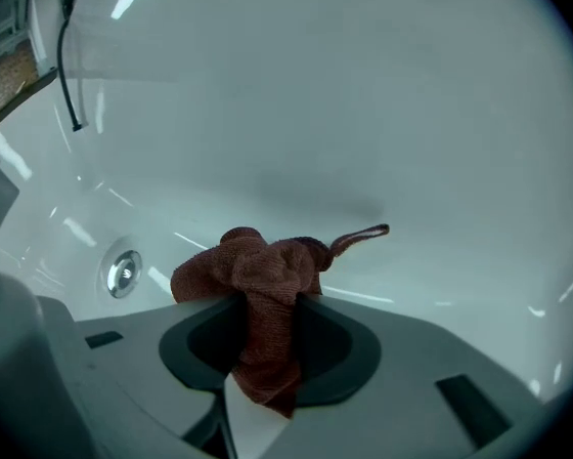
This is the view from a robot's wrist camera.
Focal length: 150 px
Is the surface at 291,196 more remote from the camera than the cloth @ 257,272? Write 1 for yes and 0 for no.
1
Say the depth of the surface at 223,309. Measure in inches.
About 3.1 in.
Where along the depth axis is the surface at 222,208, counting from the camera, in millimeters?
I'd estimate 155 mm.
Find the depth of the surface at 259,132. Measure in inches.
Maybe 5.0 in.
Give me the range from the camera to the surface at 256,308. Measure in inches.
I'd say 3.6 in.
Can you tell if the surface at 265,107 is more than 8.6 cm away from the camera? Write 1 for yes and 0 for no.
1
